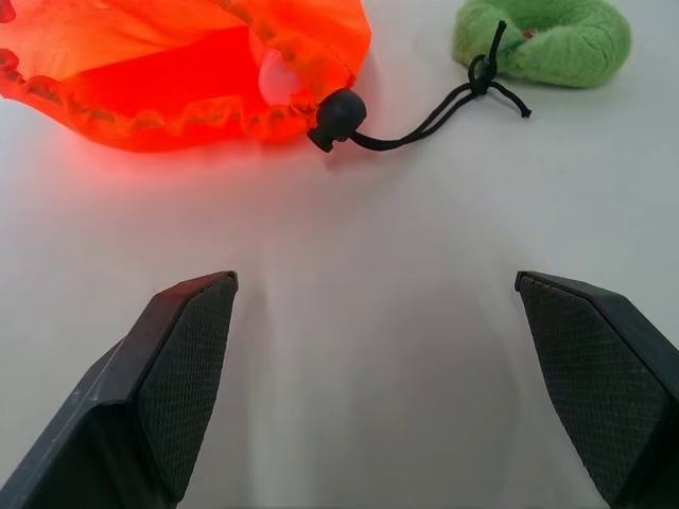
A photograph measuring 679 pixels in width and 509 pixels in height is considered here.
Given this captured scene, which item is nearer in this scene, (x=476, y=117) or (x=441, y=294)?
(x=441, y=294)

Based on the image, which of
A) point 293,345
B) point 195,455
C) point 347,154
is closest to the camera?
point 195,455

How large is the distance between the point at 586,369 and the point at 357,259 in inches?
2.60

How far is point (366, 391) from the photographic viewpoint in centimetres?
10.1

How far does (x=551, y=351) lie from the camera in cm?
8.8

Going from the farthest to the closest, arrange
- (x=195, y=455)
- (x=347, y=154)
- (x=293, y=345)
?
(x=347, y=154) → (x=293, y=345) → (x=195, y=455)

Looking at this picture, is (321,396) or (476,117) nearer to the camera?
(321,396)

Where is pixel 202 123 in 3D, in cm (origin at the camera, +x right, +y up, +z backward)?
(-4.7, 4.5, -14.2)

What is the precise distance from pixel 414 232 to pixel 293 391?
0.06 m

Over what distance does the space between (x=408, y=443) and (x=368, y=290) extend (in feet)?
0.14

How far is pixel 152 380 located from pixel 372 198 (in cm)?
9.5

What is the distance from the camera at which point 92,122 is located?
132 mm

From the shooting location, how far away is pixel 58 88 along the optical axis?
12.6cm

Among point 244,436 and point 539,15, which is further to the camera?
point 539,15

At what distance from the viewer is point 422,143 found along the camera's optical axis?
157 mm

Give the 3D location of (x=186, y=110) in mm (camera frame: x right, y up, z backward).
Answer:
(-51, 49, -140)

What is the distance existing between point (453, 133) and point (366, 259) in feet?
0.23

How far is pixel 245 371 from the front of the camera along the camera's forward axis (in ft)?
0.35

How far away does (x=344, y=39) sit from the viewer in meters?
0.14

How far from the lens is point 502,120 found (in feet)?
0.53

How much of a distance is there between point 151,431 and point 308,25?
0.419 feet

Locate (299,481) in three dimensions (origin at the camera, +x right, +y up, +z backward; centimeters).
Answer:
(-0.9, -5.0, -9.1)

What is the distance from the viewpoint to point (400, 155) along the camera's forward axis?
15.2 cm
